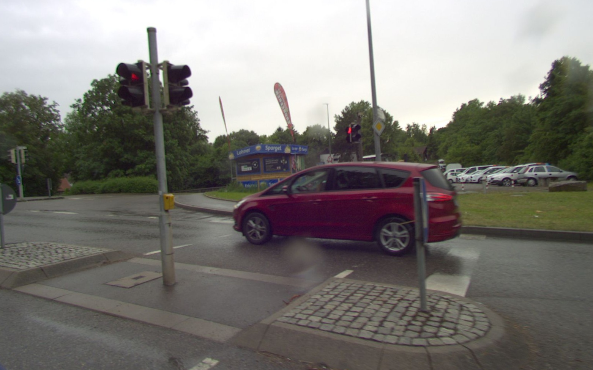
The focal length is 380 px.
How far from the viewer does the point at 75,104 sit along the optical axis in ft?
127

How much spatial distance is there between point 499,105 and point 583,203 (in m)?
65.8

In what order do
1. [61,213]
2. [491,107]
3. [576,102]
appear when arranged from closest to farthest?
[61,213] → [576,102] → [491,107]

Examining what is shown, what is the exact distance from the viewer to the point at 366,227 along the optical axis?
22.0 feet

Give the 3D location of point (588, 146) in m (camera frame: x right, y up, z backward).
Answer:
(19.37, 2.49, -25.47)

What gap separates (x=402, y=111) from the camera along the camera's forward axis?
11.3 m

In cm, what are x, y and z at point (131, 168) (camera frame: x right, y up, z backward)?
(-1875, 184, -4265)

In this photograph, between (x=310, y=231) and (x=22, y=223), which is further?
(x=22, y=223)

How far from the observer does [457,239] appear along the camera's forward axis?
6048 millimetres

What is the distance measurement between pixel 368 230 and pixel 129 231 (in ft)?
23.3

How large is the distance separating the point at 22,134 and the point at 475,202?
47670mm

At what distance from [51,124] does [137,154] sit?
15.6 meters

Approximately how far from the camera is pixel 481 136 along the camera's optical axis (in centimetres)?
6679

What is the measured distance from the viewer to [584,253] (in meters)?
7.32

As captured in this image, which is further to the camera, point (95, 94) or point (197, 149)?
point (197, 149)

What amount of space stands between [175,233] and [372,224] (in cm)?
546

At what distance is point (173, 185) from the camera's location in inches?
1880

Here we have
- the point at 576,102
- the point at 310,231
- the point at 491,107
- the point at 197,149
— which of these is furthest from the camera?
the point at 491,107

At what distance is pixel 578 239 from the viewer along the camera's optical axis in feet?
24.9

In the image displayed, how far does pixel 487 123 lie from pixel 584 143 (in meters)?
45.7

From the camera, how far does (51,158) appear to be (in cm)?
4514

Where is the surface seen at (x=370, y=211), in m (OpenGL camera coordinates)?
(1.29, -0.45, -6.63)
